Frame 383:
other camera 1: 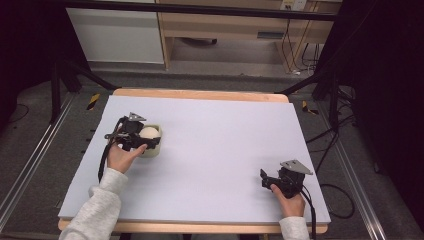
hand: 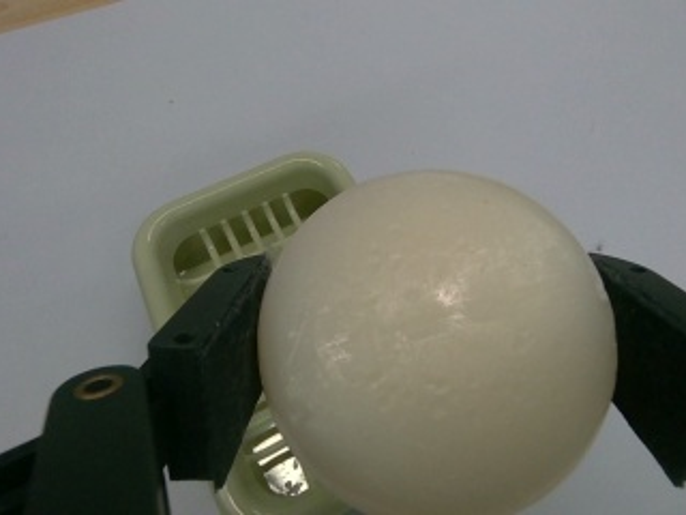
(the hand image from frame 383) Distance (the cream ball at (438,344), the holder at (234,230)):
133 millimetres
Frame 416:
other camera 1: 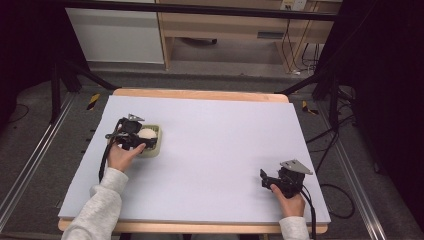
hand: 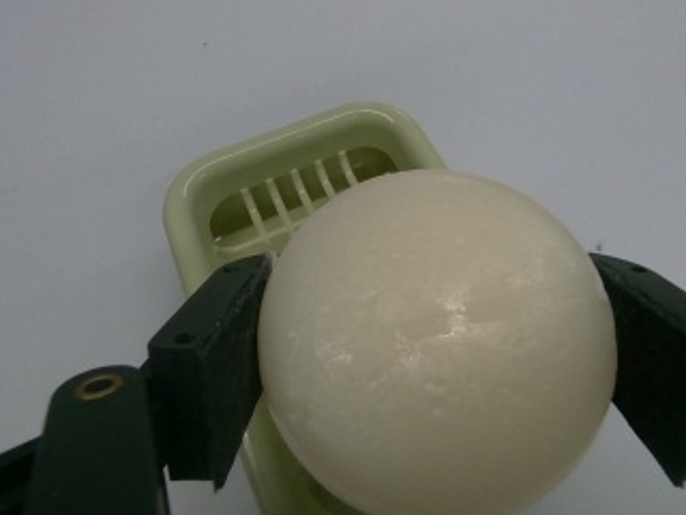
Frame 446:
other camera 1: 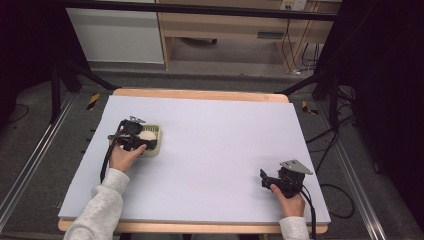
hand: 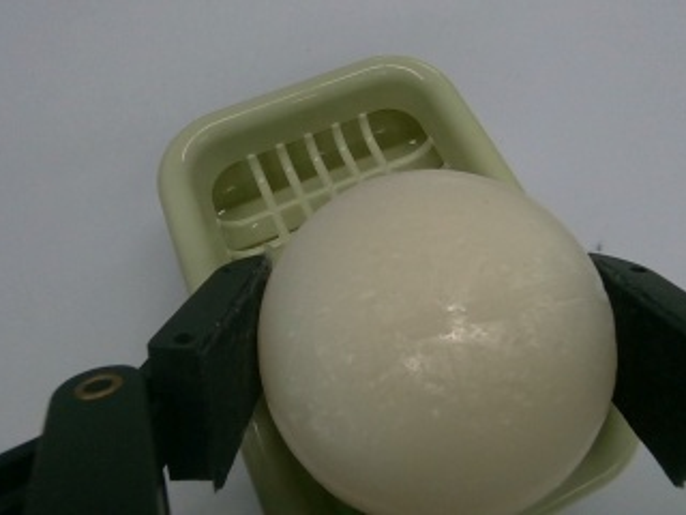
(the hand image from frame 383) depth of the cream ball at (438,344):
70 millimetres
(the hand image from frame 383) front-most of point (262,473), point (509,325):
Point (509,325)
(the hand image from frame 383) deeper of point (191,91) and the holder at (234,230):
Point (191,91)
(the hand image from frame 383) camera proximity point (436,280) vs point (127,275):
Point (436,280)
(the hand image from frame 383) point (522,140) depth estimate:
222 millimetres
